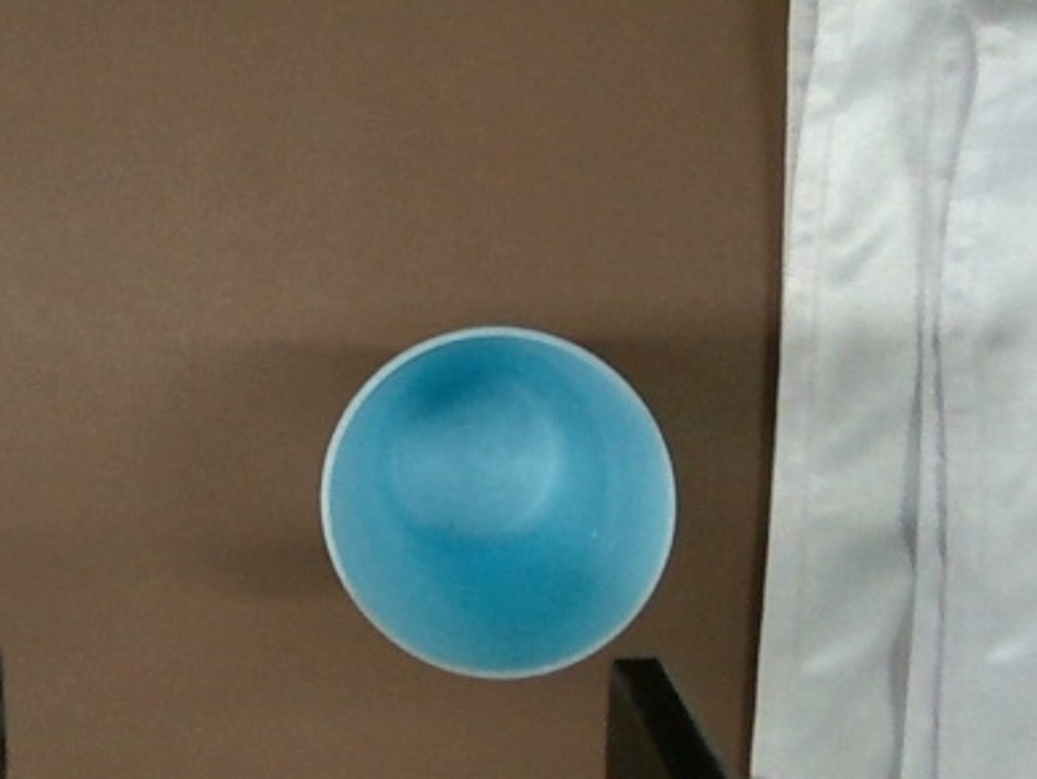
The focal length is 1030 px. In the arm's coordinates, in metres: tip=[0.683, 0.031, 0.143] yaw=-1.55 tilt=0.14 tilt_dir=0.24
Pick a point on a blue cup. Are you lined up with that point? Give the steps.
Blue cup: at (498, 469)
Where the gripper would land: (353, 546)
Offset right in the image ≈ 0.043 m
Offset up in the image ≈ 0.023 m
Image right, in the arm's axes = (cos(yaw), sin(yaw)) = (cos(-1.55), sin(-1.55)) = (0.021, -1.000)
Image up, in the arm's axes = (-sin(yaw), cos(yaw)) = (1.000, 0.021)
Move = offset right × image right + offset up × image up = 0.043 × (0.021, -1.000) + 0.023 × (1.000, 0.021) = (0.024, -0.043) m
New position = tip + move = (0.683, 0.031) + (0.024, -0.043) = (0.707, -0.012) m
Length of the move = √(0.024² + (-0.043)²) = 0.049 m
Lined up (within 0.02 m)? 0.049 ≥ 0.02, so no
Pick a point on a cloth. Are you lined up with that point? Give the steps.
Cloth: at (987, 634)
Where the gripper would land: (353, 546)
Offset right in the image ≈ 0.184 m
Offset up in the image ≈ -0.028 m
Image right, in the arm's axes = (cos(yaw), sin(yaw)) = (cos(-1.55), sin(-1.55)) = (0.021, -1.000)
Image up, in the arm's axes = (-sin(yaw), cos(yaw)) = (1.000, 0.021)
Move = offset right × image right + offset up × image up = 0.184 × (0.021, -1.000) + (-0.028) × (1.000, 0.021) = (-0.024, -0.185) m
New position = tip + move = (0.683, 0.031) + (-0.024, -0.185) = (0.659, -0.154) m
Length of the move = √((-0.024)² + (-0.185)²) = 0.187 m
Lined up (within 0.02 m)? 0.187 ≥ 0.02, so no
